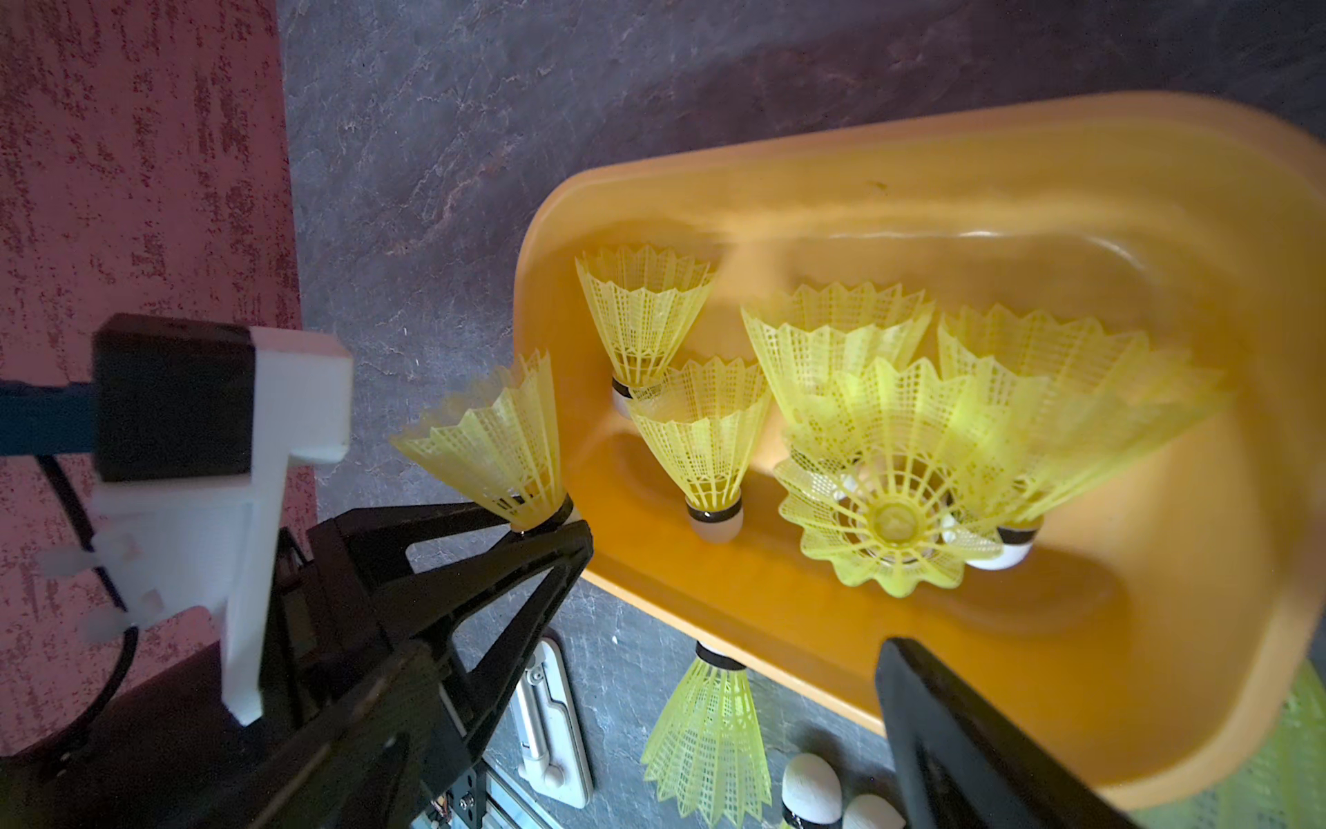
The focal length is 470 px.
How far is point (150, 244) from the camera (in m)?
0.484
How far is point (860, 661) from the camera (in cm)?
16.3
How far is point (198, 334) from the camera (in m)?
0.105
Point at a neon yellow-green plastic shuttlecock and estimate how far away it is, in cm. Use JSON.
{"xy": [822, 332], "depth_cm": 14.4}
